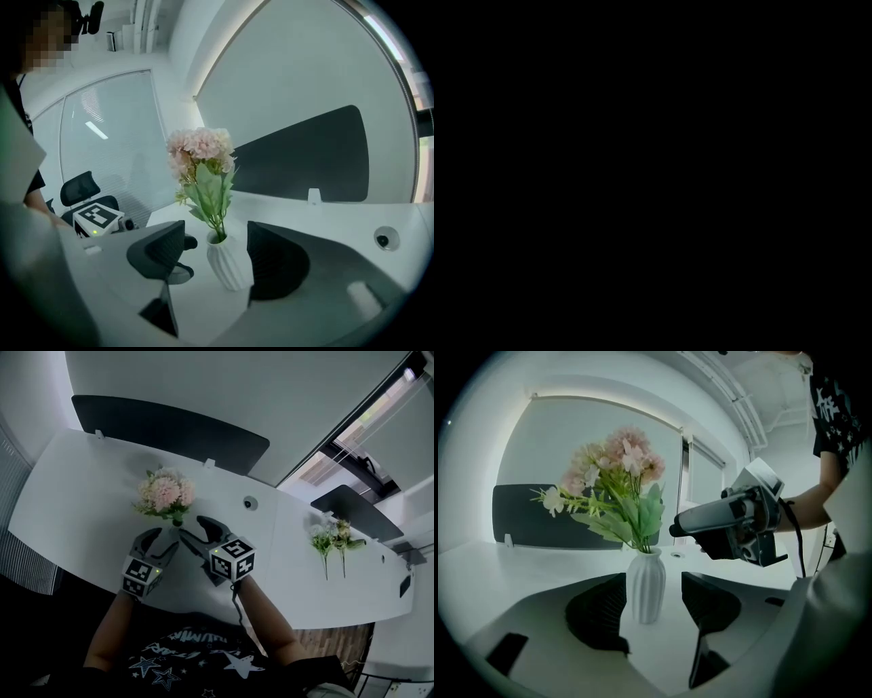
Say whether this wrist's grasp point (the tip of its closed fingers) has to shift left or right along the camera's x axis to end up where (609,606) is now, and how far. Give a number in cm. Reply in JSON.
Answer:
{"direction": "left", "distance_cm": 4.2}

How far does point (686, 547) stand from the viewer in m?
0.583

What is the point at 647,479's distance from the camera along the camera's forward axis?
0.468ft

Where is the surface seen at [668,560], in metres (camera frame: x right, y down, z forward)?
(0.052, 0.141, 0.380)

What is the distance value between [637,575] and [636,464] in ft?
0.458

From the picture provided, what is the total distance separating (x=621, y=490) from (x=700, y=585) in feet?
0.391

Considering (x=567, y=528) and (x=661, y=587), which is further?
(x=567, y=528)

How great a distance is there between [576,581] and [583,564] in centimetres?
9.1

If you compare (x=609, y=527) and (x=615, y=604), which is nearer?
(x=615, y=604)

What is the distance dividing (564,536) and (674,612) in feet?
1.417

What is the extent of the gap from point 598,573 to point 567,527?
224 mm

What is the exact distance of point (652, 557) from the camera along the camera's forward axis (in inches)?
5.13

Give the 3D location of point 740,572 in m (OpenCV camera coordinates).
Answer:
(0.318, 0.180, 0.298)

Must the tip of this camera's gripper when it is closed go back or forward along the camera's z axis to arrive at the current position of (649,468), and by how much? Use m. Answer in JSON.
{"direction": "forward", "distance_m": 0.026}

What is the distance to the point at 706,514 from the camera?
10.8cm

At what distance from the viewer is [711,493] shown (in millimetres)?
1058

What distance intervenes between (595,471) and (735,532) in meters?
0.210

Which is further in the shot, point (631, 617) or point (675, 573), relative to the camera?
point (675, 573)

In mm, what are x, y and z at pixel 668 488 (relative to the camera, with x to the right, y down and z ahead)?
(97, -254, 706)

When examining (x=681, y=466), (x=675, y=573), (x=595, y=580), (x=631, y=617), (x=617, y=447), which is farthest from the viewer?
(x=681, y=466)

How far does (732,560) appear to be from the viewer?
1.344ft

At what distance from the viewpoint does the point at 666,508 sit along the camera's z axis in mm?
713

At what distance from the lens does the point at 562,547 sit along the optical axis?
1.040 ft

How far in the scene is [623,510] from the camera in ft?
0.378

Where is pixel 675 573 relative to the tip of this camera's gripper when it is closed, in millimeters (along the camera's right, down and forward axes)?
(55, 98, 186)

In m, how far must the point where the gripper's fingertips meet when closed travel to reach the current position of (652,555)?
0.027

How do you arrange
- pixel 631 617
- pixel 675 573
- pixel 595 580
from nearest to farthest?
1. pixel 595 580
2. pixel 631 617
3. pixel 675 573
